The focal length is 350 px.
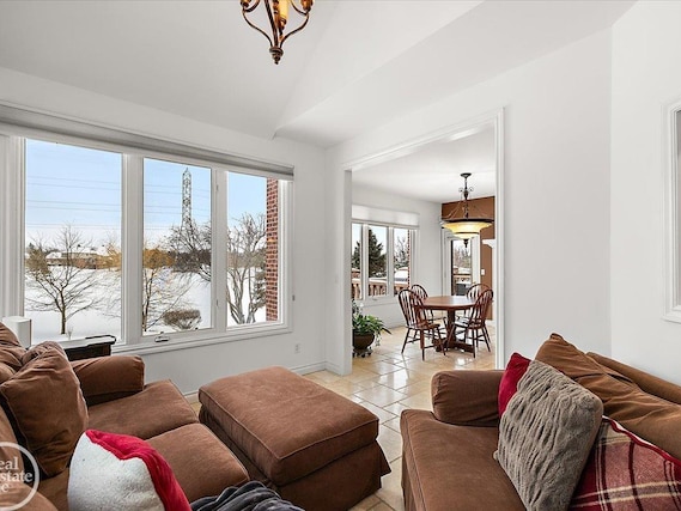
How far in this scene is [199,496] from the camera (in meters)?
1.31

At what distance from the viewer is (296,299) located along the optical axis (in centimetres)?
399

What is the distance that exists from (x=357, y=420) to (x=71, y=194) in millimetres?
2780

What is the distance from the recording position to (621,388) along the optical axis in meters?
1.29

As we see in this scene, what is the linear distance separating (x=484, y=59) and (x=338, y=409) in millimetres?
2419

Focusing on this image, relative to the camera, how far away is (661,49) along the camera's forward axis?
5.36ft

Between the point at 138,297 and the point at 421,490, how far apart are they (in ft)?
9.03

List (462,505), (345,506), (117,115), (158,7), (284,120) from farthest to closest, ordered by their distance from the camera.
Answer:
(284,120) > (117,115) > (158,7) > (345,506) > (462,505)

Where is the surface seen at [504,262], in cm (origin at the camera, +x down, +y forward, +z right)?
(5, 245, 117)

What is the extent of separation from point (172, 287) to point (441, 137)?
9.01 feet

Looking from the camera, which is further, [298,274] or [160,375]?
[298,274]

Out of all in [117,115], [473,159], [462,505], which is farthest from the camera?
[473,159]

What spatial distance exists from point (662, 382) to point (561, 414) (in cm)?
66

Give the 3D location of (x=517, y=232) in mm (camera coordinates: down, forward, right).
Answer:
(-157, 2389, 1230)

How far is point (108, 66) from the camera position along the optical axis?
2708mm

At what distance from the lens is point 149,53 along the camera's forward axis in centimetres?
273

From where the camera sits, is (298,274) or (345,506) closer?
(345,506)

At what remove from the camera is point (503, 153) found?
8.05ft

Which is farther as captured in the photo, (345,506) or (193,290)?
(193,290)

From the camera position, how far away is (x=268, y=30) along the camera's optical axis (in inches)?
111

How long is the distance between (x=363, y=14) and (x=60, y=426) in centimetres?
298

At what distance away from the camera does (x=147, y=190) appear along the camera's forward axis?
318 cm

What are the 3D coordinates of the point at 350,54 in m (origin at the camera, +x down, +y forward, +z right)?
(-1.55, 2.71, 0.08)
